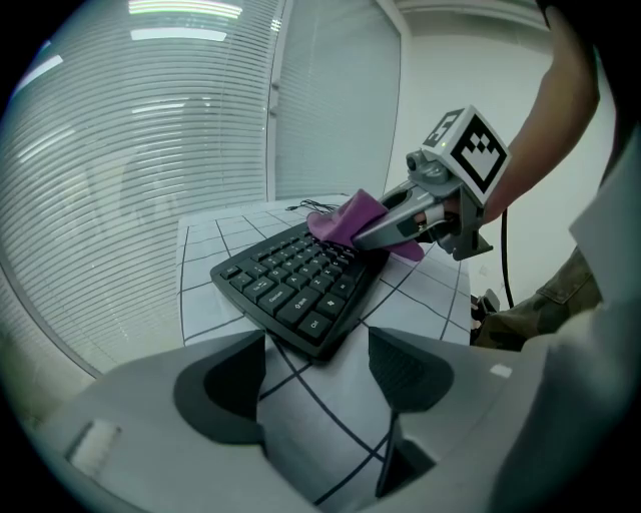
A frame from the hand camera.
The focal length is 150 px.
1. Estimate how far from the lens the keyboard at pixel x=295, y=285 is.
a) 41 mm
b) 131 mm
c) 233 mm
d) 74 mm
b) 131 mm
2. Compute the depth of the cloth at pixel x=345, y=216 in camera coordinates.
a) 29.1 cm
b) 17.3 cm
b) 17.3 cm
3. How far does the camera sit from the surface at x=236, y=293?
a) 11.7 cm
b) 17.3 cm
a) 11.7 cm
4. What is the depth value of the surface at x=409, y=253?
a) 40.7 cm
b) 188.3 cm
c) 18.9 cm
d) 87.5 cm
c) 18.9 cm
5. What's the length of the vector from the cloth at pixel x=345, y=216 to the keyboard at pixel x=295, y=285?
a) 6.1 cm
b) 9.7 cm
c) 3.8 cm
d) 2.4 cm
b) 9.7 cm
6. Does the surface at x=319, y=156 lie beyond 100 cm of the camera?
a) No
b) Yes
a) No
